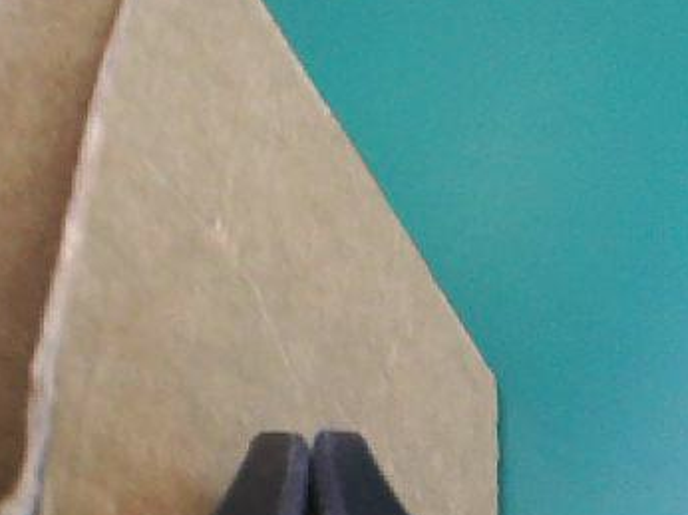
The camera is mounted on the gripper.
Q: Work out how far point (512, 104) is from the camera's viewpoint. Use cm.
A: about 32.6 centimeters
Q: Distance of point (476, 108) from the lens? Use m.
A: about 0.331 meters
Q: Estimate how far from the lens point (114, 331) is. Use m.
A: about 0.108 meters
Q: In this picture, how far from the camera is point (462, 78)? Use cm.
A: about 33.9 centimeters
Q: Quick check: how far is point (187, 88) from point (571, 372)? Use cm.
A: about 16.9 centimeters
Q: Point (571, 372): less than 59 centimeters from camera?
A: yes
